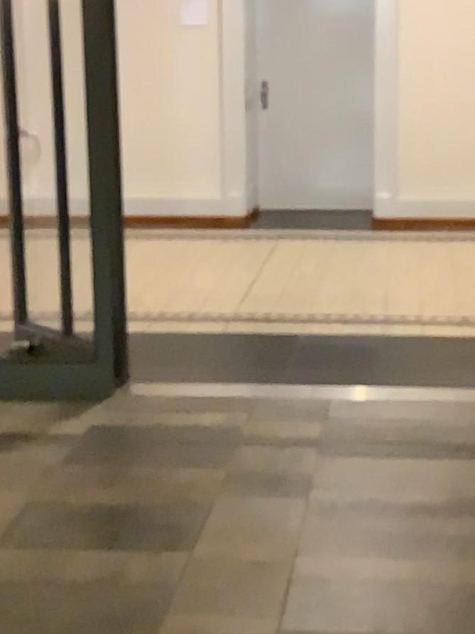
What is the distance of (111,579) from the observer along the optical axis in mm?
3267

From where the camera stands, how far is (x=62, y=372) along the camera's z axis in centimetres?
490

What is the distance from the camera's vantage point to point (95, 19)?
4.46m

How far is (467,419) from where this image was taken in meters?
4.36

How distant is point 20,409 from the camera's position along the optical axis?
463cm

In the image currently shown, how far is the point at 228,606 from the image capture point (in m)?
3.10

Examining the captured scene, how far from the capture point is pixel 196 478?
393 cm

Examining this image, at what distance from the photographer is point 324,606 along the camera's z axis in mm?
3072

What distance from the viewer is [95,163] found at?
455 centimetres
